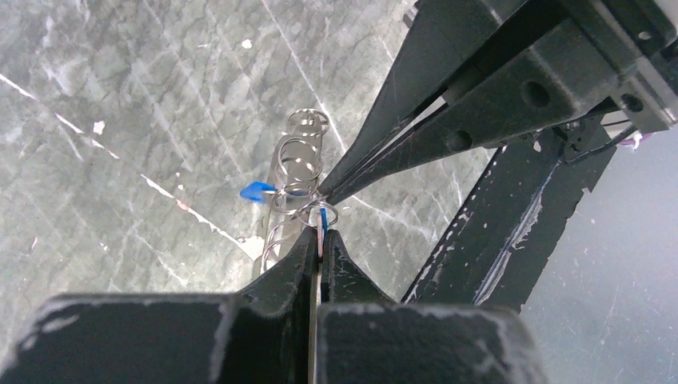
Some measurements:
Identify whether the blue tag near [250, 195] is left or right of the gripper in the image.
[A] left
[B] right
[A] left
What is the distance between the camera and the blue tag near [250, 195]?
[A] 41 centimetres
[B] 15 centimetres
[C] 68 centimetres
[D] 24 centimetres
[D] 24 centimetres
